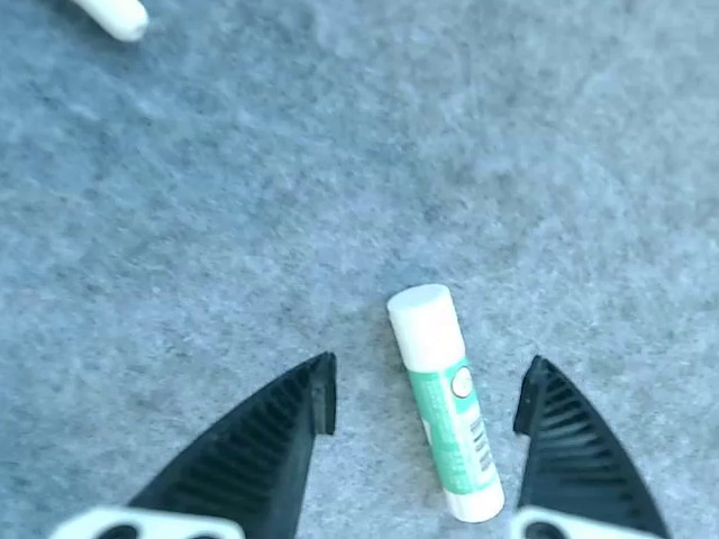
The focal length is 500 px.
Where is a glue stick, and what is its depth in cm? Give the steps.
Pixel: (444, 405)
Edge pixels: (419, 412), (476, 395)
Apparent size = √((476 - 419)² + (412 - 395)²) = 59 px
True size ≈ 1.9 cm
Distance = focal length × true size / apparent size = 500 × 1.9 / 59 = 16.1 cm
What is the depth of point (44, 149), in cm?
13.9
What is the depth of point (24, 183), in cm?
14.0
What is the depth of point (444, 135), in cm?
15.6
